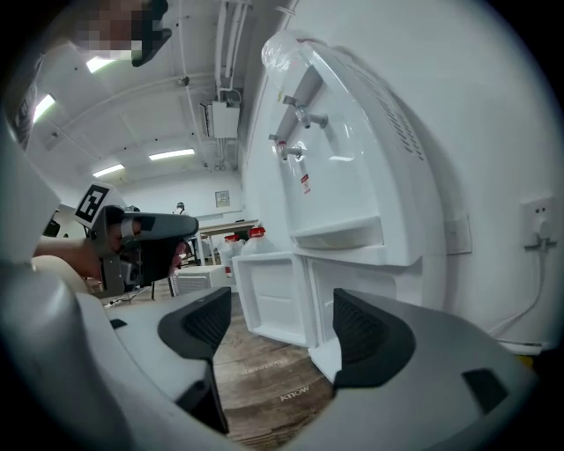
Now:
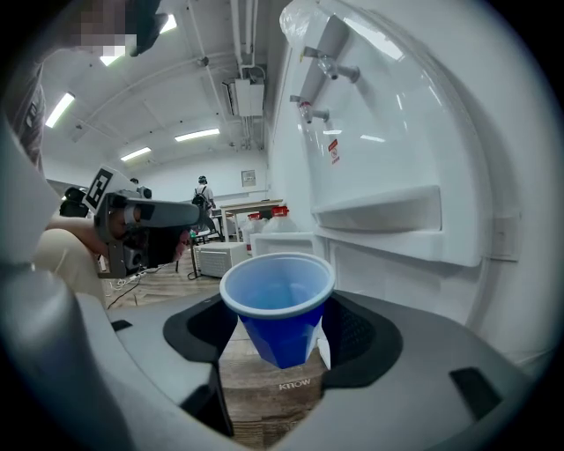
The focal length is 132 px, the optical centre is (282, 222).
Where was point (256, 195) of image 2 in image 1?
[230, 215]
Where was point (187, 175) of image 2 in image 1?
[159, 195]
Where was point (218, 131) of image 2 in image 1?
[192, 152]
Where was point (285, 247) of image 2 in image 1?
[266, 267]
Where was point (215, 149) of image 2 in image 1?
[189, 169]
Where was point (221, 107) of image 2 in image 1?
[197, 128]
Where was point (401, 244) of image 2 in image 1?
[359, 256]
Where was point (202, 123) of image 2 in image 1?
[177, 143]
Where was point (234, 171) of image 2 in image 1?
[208, 191]
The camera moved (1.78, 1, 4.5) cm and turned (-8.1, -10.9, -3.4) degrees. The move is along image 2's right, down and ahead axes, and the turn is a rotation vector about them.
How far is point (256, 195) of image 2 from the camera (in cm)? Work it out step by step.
In image 1: (230, 215)
Lens distortion: small
Corrected for the turn = (230, 215) rotated by (8.1, 10.9, 3.4) degrees = (258, 195)
Shift in x = 258 − 256 = 2 px, too small to triangulate
Depth by eye ≈ 442.1 cm
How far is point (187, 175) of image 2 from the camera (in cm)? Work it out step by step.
In image 1: (159, 195)
Lens distortion: too large to triangulate
Depth by eye ≈ 393.1 cm
